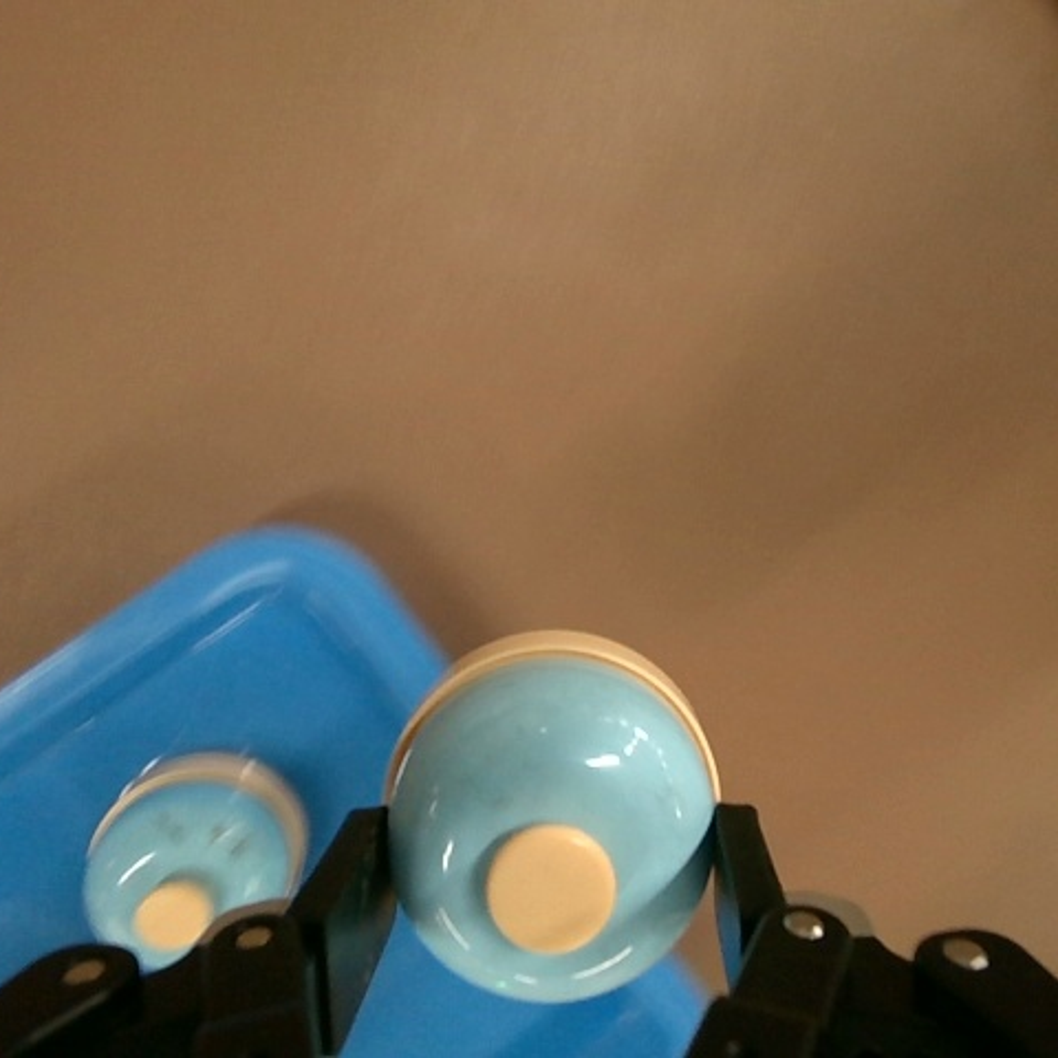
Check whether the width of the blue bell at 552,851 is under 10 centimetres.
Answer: Yep.
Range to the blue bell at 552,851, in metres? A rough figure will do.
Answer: 0.13 metres.
